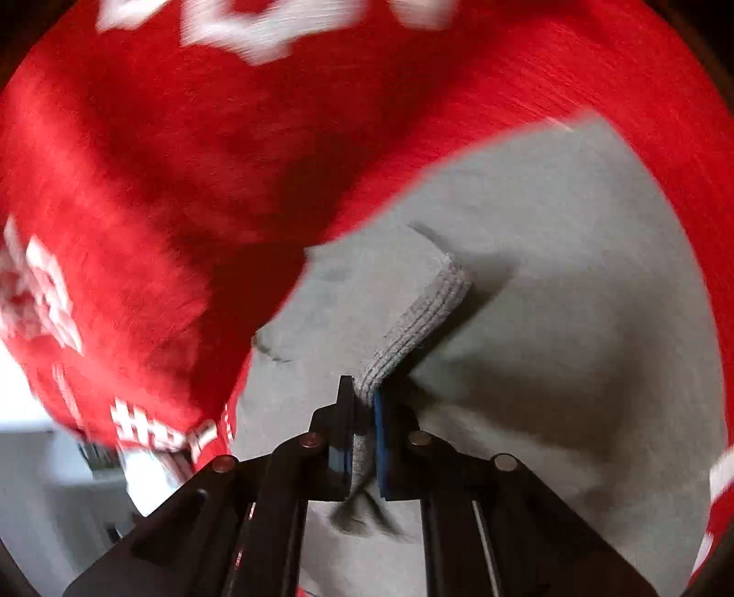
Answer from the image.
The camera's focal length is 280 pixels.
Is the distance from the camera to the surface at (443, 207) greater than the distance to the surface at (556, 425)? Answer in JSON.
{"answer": true}
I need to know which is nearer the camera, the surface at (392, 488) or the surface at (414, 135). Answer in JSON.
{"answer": "surface at (392, 488)"}
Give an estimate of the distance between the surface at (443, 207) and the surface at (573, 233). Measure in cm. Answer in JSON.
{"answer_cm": 6.9}
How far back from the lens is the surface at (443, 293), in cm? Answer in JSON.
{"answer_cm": 11.2}
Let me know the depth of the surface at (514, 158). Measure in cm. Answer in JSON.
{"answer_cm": 10.8}
